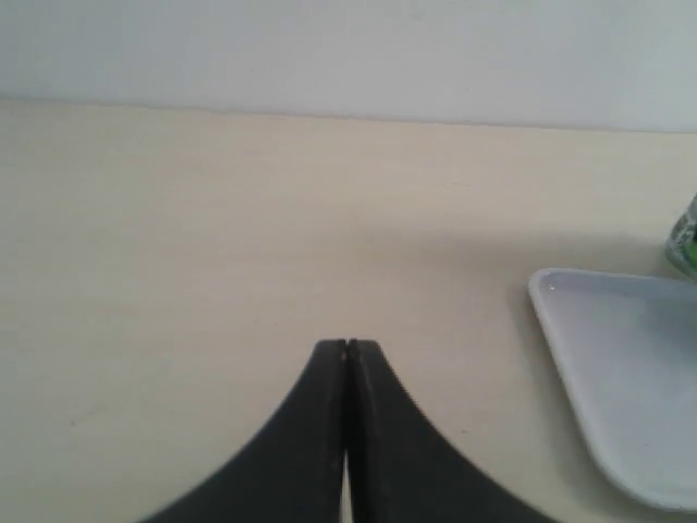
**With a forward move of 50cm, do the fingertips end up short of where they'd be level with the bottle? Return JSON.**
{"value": false}

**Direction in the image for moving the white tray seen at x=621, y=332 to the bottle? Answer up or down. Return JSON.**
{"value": "up"}

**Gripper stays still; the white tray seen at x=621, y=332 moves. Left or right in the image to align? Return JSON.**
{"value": "left"}

